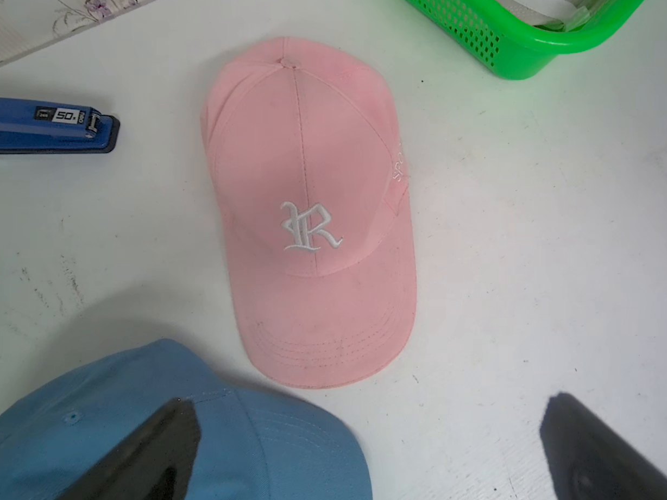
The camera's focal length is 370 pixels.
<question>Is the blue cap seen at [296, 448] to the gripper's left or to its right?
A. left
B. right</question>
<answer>A</answer>
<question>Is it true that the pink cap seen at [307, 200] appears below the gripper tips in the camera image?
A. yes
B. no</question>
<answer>B</answer>
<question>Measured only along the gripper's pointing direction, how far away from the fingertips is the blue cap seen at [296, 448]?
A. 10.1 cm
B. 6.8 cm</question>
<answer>A</answer>
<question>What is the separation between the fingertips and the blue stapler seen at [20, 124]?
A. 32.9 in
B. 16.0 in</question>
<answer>B</answer>
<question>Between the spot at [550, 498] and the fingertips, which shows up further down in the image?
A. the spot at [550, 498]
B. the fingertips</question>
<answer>A</answer>
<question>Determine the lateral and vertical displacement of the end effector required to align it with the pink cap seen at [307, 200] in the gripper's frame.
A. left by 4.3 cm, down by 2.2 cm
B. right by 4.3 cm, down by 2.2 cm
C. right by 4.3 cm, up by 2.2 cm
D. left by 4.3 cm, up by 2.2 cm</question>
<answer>A</answer>
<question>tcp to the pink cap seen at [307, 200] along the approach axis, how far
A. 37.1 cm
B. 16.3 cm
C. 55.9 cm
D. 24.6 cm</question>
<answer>B</answer>
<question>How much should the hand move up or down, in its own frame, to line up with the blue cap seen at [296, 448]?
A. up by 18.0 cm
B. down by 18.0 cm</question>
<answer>B</answer>
